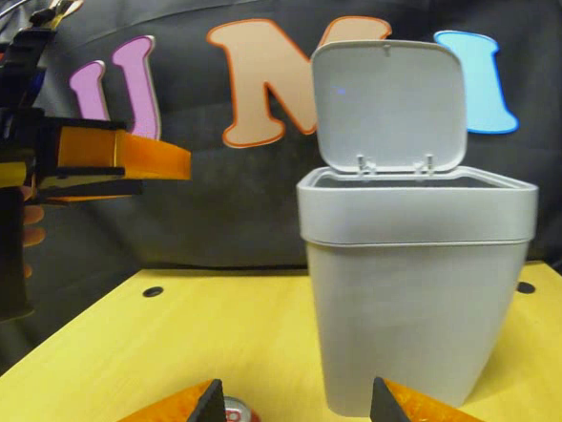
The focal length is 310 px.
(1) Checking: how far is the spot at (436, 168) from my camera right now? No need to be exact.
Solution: 35 centimetres
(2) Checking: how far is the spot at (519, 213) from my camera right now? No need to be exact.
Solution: 18 centimetres
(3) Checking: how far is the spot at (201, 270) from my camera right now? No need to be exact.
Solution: 75 centimetres
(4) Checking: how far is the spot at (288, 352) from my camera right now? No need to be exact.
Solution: 42 centimetres
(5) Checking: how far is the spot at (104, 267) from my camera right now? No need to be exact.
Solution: 72 centimetres
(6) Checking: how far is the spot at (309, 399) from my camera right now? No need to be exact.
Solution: 31 centimetres
